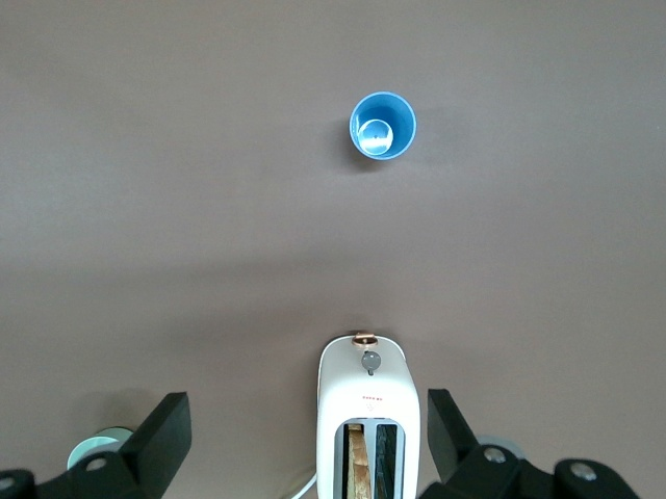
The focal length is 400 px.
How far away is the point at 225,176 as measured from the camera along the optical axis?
2.027 feet

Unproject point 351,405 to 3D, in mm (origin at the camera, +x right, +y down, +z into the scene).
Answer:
(20, 195, 505)

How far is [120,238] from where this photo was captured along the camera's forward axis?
2.084 ft

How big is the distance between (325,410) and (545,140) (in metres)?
0.502

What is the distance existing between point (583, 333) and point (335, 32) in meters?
0.606

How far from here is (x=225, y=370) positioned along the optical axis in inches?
26.24

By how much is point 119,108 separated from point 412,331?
57.1cm

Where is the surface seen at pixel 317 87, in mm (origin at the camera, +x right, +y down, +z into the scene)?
(-26, -242, 595)

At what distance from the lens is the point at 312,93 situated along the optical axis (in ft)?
1.958

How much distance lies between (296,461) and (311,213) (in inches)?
16.78

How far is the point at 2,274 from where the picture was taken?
0.648 metres

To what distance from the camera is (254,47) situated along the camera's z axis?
0.588 meters

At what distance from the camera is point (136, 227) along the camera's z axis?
63.2cm

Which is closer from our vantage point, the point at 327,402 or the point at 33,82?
the point at 327,402

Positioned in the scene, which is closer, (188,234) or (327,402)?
(327,402)

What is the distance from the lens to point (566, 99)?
590 millimetres

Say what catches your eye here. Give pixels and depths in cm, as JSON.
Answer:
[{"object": "toaster", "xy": [369, 417], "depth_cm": 50.5}]
